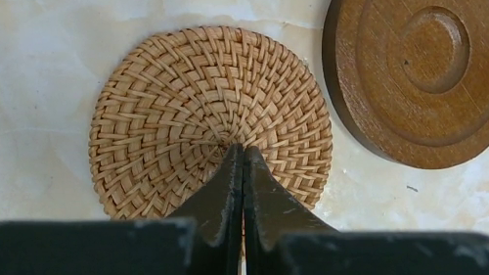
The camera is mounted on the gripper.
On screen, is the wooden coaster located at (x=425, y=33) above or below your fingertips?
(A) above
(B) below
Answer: A
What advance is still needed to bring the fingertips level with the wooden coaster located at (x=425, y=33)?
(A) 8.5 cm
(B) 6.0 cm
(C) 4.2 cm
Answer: B
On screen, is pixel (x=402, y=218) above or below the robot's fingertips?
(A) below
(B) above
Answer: A
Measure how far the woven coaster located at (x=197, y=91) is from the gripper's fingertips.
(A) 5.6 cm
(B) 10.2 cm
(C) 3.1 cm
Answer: C
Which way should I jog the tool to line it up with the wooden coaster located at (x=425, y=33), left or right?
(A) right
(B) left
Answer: A
